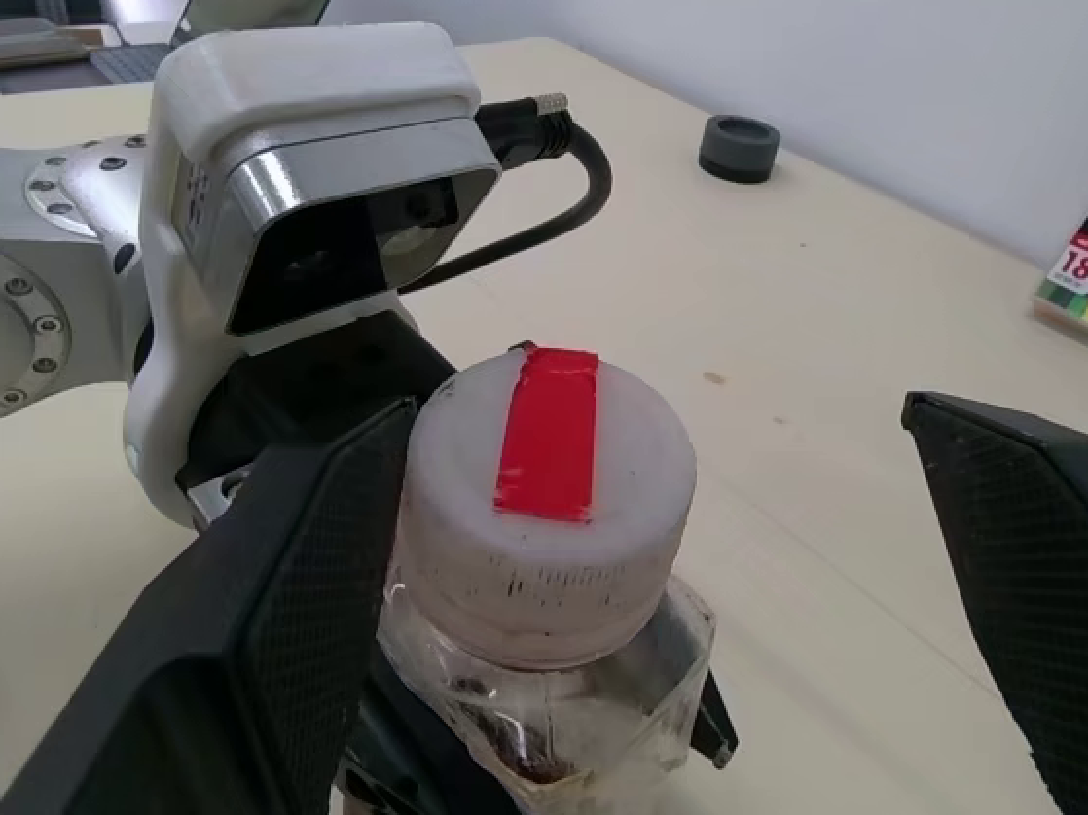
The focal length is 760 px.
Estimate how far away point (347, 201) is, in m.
0.109
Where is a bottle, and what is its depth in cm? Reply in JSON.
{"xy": [545, 631], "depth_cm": 9.8}
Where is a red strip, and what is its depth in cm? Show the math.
Position in the image: (549, 430)
Endpoints: (507, 430), (595, 438)
Size in the image = √((595 − 507)² + (438 − 430)²) = 88 px
Real size ≈ 1.2 cm
Depth = focal length × real size ÷ size in the image = 760 × 1.2 ÷ 88 = 10.4 cm
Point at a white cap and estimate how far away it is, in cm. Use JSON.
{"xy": [532, 592], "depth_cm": 9.4}
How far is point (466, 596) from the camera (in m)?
0.098
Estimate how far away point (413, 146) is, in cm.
11.5
